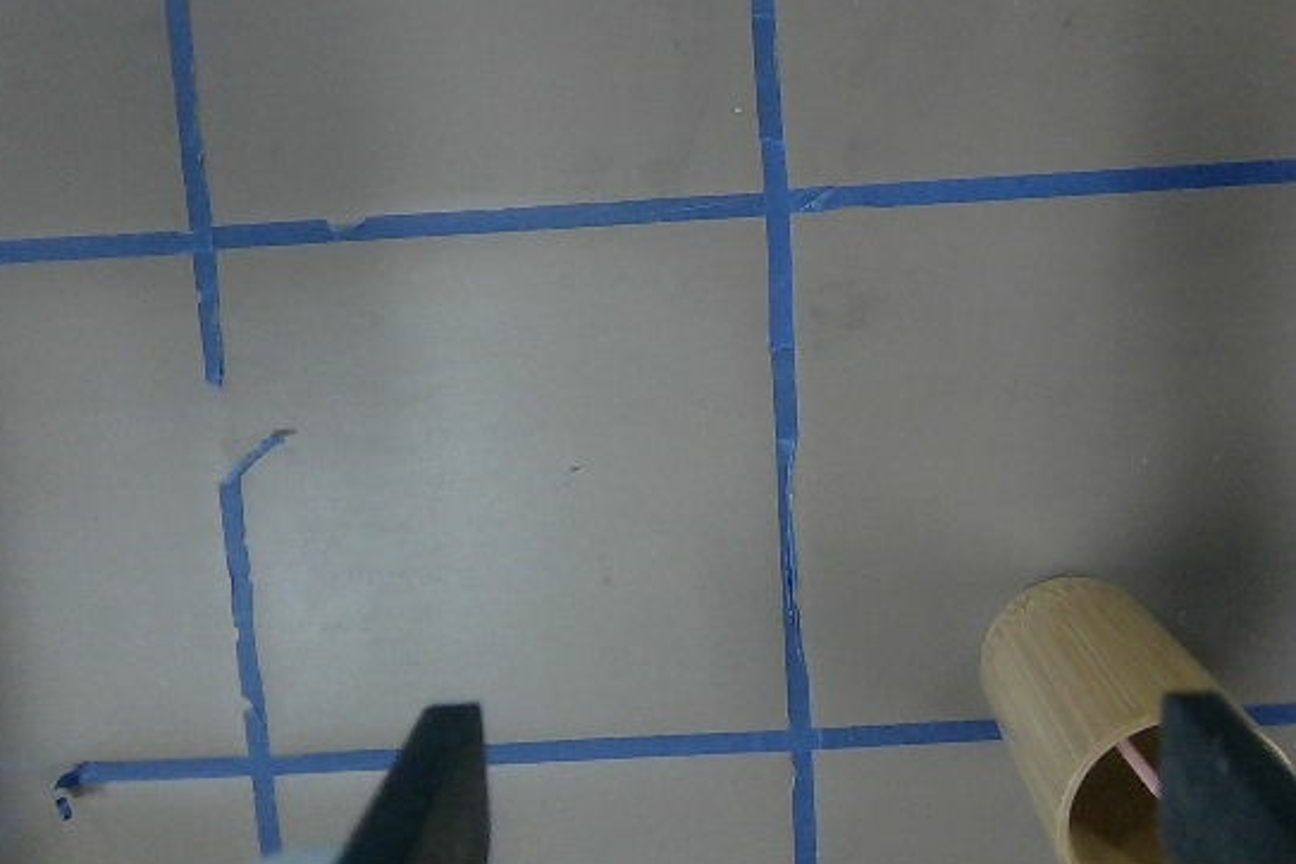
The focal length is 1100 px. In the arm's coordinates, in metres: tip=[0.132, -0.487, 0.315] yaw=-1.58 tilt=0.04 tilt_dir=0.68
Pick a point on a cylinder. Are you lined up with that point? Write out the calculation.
Cylinder: pixel (1080, 667)
Where the gripper would land: (782, 411)
Error right in the picture: about 0.108 m
Error up in the picture: about -0.087 m
Picture right, in the arm's axes = (cos(yaw), sin(yaw)) = (cos(-1.58), sin(-1.58)) = (-0.009, -1.000)
Picture up, in the arm's axes = (-sin(yaw), cos(yaw)) = (1.000, -0.009)
Move = error right * picture right + error up * picture up = 0.108 * (-0.009, -1.000) + (-0.087) * (1.000, -0.009) = (-0.088, -0.107) m
New position = tip + move = (0.132, -0.487) + (-0.088, -0.107) = (0.044, -0.594) m
Distance to move = sqrt((-0.088)^2 + (-0.107)^2) = 0.139 m
Lined up (within 0.02 m)? 0.139 >= 0.02, so no
